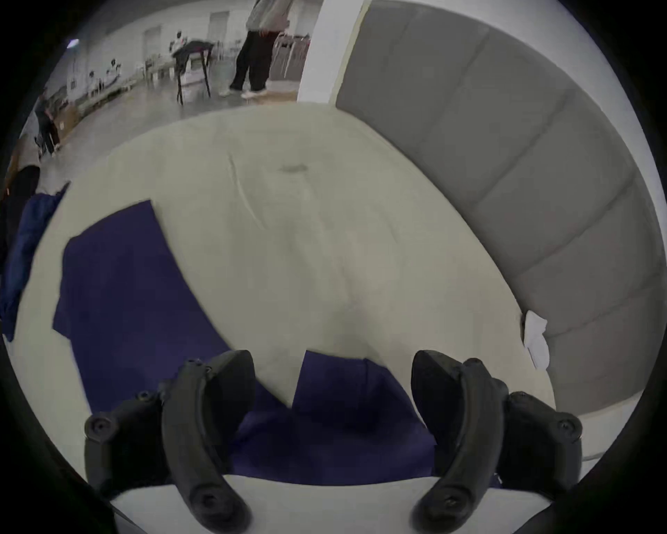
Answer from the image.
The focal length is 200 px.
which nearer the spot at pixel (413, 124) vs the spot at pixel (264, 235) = The spot at pixel (264, 235)
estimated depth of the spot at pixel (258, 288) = 16.5 cm
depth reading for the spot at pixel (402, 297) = 20.5 cm
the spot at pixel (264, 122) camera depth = 30.3 cm
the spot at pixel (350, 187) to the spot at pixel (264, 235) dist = 14.3 cm
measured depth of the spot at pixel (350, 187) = 26.4 cm
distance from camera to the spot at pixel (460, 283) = 24.6 cm
